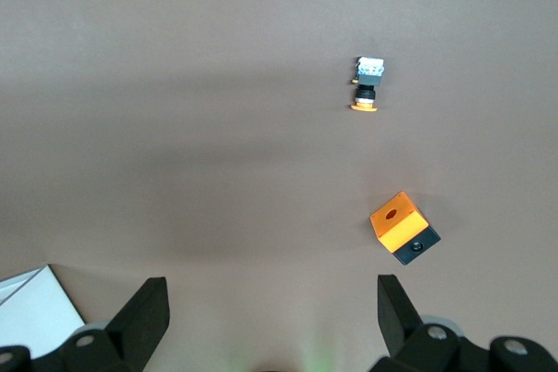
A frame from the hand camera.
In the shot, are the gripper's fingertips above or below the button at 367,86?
below
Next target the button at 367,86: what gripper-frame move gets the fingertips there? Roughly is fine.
5 inches right / 5 inches up / 15 inches forward
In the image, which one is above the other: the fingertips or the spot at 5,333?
the fingertips
